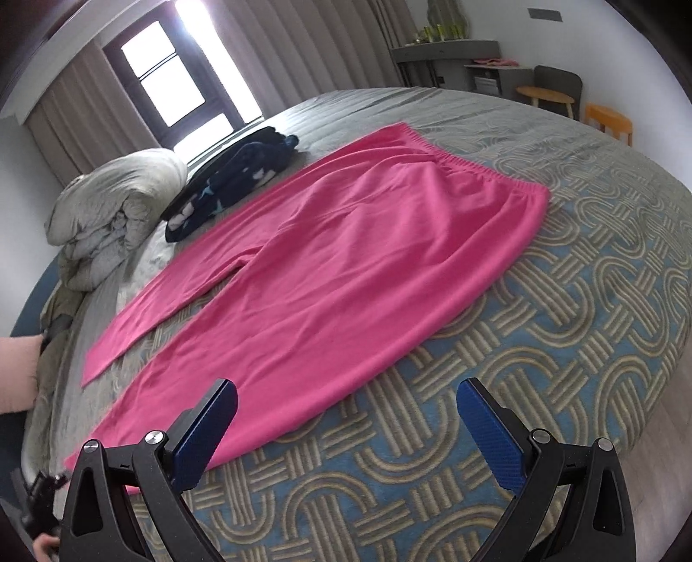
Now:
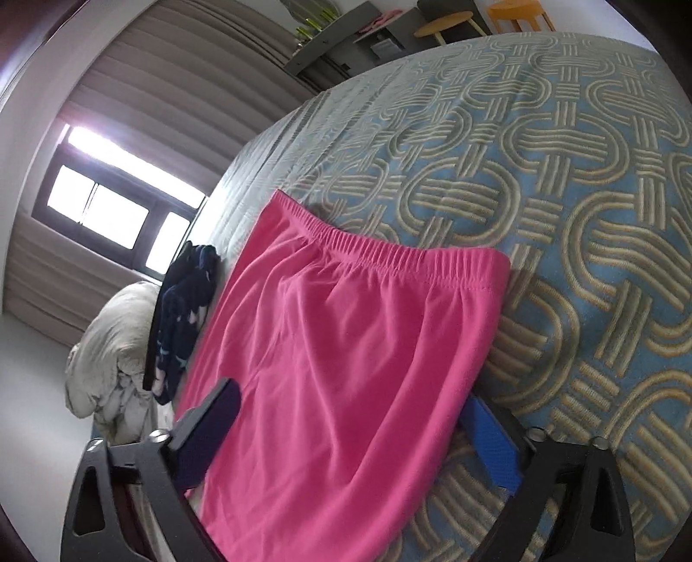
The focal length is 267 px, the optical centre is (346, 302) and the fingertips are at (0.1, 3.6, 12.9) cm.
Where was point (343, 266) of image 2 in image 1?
[458, 169]
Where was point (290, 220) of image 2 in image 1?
[407, 142]
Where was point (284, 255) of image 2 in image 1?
[405, 153]
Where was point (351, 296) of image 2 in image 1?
[467, 178]
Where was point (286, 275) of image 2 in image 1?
[403, 162]
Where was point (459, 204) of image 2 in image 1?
[529, 174]
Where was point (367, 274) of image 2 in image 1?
[477, 175]
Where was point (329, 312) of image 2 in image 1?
[450, 180]
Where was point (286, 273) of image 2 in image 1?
[404, 162]
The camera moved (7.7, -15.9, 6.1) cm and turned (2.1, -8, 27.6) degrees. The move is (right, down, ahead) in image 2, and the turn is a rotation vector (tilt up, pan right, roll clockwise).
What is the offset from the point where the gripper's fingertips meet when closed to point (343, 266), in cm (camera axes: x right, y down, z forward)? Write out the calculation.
In image 1: (458, 169)
Lens distortion: too large to triangulate
Estimated depth: about 17.7 cm
Right of the camera = (x - centre x) * depth / focal length = (343 - 346) * 17.7 / 267 = -0.2 cm
Down from the camera = (y - centre y) * depth / focal length = (266 - 302) * 17.7 / 267 = -2.4 cm
From the fingertips = (right, down, depth) - fingertips = (-0.2, -2.4, 17.7) - (0.1, 3.6, 12.9) = (-0.3, -6.0, 4.8) cm
If I closed now, would that point be between the fingertips? no
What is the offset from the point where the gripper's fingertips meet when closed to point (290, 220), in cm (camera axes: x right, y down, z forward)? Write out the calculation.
In image 1: (407, 142)
Lens distortion: too large to triangulate
Estimated depth: about 26.9 cm
Right of the camera: about -6.0 cm
Down from the camera: about -8.6 cm
From the fingertips = (right, down, depth) - fingertips = (-6.0, -8.6, 26.9) - (0.1, 3.6, 12.9) = (-6.1, -12.2, 14.0) cm
If I closed now, would that point be between the fingertips? no
